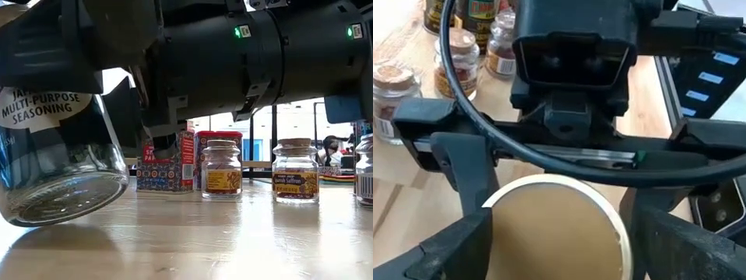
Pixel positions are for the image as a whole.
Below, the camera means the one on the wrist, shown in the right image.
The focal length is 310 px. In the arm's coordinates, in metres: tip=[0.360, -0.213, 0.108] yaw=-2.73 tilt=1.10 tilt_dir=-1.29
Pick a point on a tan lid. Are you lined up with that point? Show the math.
Tan lid: at (554, 251)
Going straight down, the gripper lands at: (561, 221)
Offset right in the image ≈ -0.001 m
Offset up in the image ≈ -0.009 m
Image right, in the arm's axes = (cos(yaw), sin(yaw)) = (cos(-2.73), sin(-2.73)) = (-0.916, -0.400)
Image up, in the arm's axes = (-sin(yaw), cos(yaw)) = (0.400, -0.916)
Move = offset right · image right + offset up · image up = -0.001 · (-0.916, -0.400) + (-0.009) · (0.400, -0.916) = (-0.003, 0.009) m
Target = tip + move = (0.360, -0.213) + (-0.003, 0.009) = (0.357, -0.204) m
Distance to move = √((-0.003)² + 0.009²) = 0.009 m
Lined up (within 0.02 m)? 0.009 < 0.02, so yes
